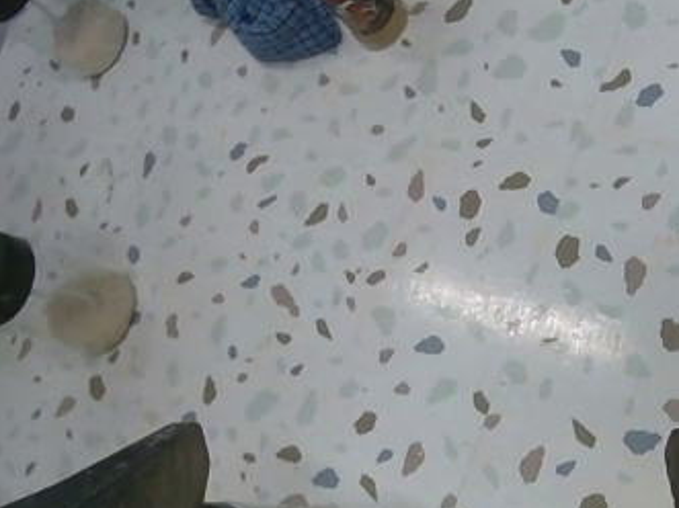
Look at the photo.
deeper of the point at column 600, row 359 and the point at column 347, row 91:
the point at column 347, row 91
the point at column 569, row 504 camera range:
0.397 metres
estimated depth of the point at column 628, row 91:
0.452 metres
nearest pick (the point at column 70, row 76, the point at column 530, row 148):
the point at column 530, row 148
